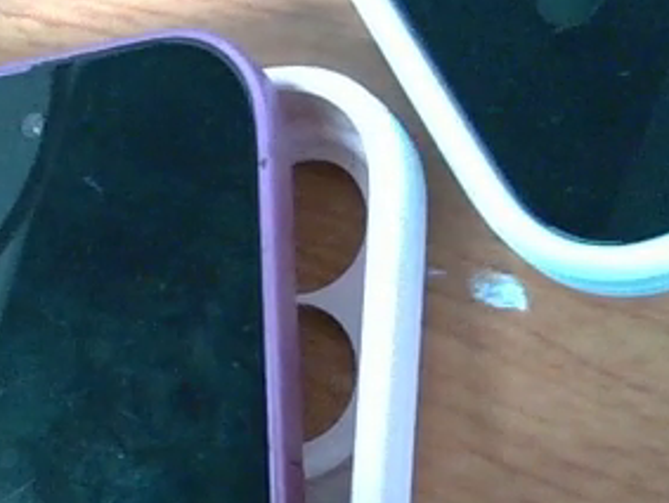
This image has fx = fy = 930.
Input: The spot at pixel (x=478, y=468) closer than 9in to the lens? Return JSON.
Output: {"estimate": true}
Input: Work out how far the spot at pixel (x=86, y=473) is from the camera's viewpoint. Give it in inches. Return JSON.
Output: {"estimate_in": 3.7}
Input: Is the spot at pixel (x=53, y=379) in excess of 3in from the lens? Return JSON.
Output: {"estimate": true}
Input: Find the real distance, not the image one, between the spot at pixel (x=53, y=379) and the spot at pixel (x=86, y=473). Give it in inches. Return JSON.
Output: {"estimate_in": 0.4}
